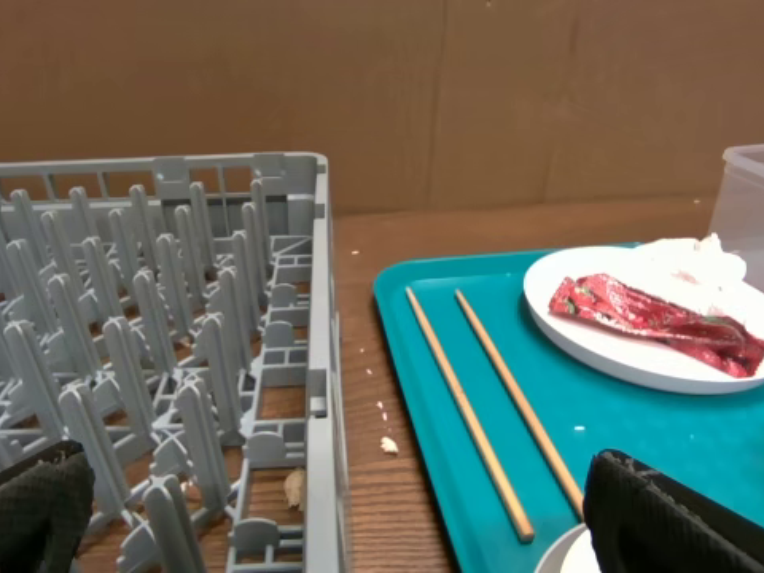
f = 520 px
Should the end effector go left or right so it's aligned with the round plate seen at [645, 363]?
right

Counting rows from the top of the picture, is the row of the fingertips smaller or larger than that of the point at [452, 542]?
smaller

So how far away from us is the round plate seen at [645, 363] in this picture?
35.5 cm

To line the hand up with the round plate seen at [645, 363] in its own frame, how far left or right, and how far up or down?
right by 21.1 cm, down by 13.2 cm

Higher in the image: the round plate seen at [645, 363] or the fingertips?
the round plate seen at [645, 363]

